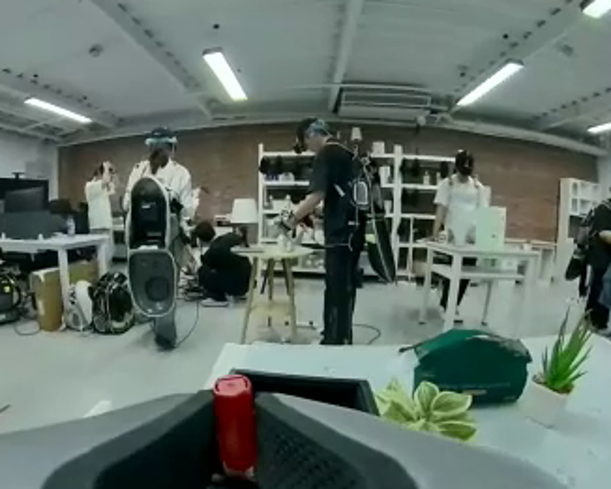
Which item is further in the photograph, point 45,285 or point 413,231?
point 413,231

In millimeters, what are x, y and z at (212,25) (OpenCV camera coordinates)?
(-788, -2163, 2288)

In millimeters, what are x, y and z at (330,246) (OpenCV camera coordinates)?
(161, 11, 1821)

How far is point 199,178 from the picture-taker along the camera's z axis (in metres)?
4.337

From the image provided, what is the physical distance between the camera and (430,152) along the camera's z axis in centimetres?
406.5

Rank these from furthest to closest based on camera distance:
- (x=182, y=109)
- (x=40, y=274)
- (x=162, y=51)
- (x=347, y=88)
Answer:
(x=182, y=109) > (x=347, y=88) > (x=162, y=51) > (x=40, y=274)

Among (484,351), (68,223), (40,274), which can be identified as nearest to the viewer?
(484,351)

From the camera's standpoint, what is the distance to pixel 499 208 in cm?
215.0

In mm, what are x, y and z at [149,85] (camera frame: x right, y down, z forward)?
(-2064, -2285, 3271)

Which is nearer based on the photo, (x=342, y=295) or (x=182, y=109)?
(x=342, y=295)

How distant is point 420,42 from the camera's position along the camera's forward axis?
263.1cm

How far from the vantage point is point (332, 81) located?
3.629 metres

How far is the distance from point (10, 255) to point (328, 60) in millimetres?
4228

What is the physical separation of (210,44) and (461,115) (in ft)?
11.806

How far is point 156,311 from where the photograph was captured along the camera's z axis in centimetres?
164.4

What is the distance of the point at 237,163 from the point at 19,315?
11.663 feet

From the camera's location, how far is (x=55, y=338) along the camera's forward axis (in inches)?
61.82

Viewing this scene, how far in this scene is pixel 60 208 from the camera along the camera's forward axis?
231.8 centimetres

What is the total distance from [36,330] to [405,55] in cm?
458.5

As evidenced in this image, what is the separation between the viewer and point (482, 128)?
3900 millimetres

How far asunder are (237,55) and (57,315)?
3.286 m

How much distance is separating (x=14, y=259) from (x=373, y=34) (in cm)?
440.5

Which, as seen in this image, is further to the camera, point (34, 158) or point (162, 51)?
point (34, 158)
